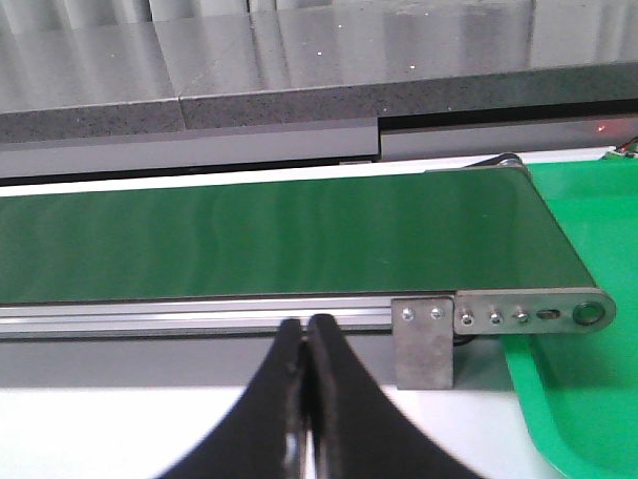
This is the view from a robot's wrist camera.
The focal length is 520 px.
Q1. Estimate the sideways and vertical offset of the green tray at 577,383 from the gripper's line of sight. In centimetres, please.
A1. Move 15.5 centimeters right and 12.7 centimeters down.

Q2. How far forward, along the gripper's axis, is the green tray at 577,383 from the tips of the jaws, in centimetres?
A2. Estimated 15.2 centimeters.

